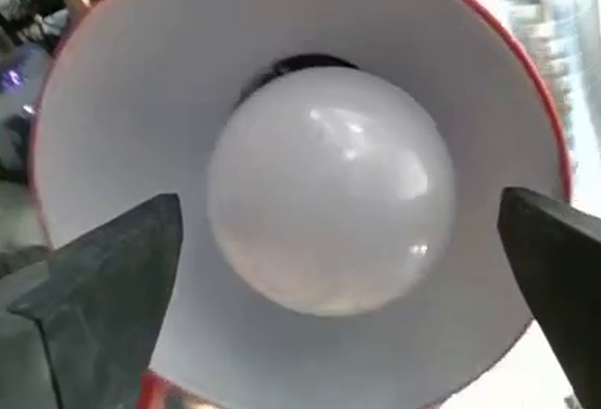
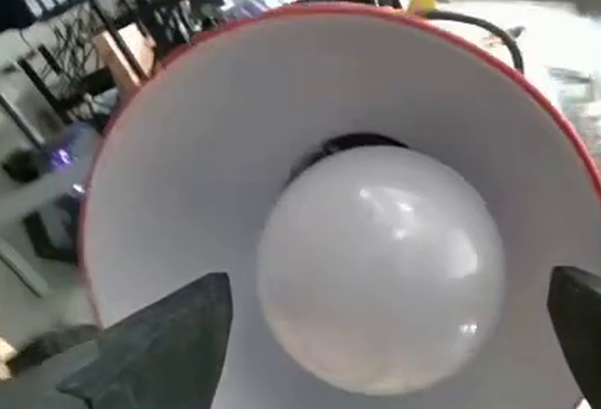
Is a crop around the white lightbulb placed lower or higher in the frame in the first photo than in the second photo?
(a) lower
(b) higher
(b) higher

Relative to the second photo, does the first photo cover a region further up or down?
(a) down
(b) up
(a) down

